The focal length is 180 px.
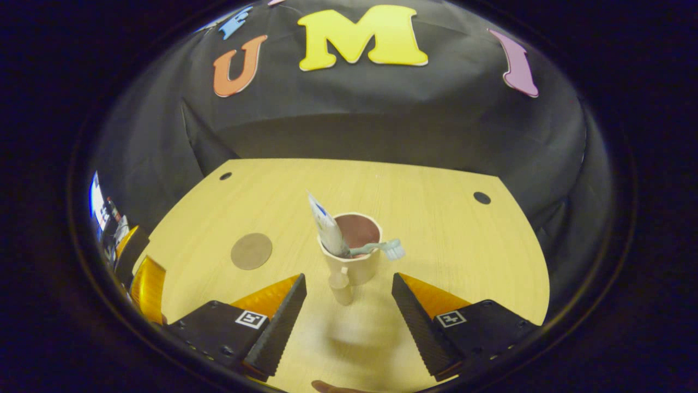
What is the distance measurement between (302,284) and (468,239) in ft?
1.038

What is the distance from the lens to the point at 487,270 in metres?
0.222

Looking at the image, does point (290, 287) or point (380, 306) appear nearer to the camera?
point (290, 287)

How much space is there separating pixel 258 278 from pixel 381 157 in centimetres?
47.8

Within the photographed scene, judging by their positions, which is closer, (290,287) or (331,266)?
(290,287)

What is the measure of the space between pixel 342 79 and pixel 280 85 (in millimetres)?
199

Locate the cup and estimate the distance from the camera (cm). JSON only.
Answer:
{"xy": [356, 261], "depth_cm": 17.0}

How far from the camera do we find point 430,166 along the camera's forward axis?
19.33 inches

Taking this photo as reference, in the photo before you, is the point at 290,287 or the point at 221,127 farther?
the point at 221,127

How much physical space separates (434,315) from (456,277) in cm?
21.7

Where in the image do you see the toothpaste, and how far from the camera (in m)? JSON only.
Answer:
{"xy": [328, 231], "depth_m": 0.145}

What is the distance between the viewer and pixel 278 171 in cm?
52.6

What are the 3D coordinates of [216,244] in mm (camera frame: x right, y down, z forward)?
(-304, 111, 295)

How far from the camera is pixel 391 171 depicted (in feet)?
1.594

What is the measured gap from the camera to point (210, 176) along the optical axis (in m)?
0.559

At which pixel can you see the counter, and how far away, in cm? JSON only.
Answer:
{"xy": [447, 229], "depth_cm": 31.1}

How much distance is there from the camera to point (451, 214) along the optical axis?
34.0cm

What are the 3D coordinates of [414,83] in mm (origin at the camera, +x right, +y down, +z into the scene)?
(156, -329, 312)

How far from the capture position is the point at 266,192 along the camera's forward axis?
0.436 metres

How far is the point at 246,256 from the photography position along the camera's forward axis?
0.914 ft
